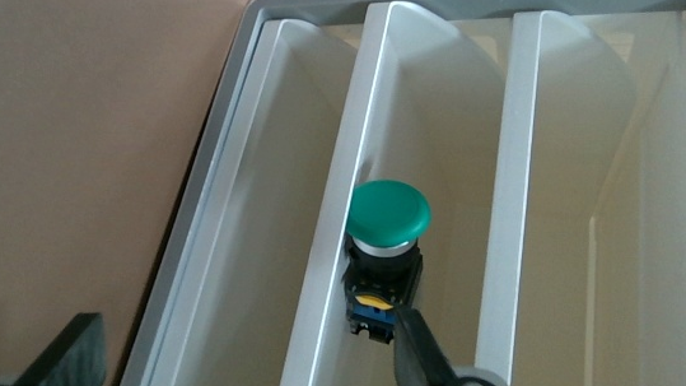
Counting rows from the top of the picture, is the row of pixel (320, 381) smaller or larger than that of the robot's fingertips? The row number is larger for pixel (320, 381).
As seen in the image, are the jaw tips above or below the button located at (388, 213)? The jaw tips appear below the button located at (388, 213) in the image.
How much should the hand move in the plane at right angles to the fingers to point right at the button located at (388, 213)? Move 55 millimetres right and 25 millimetres up.
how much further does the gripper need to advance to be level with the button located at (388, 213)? 49 millimetres.
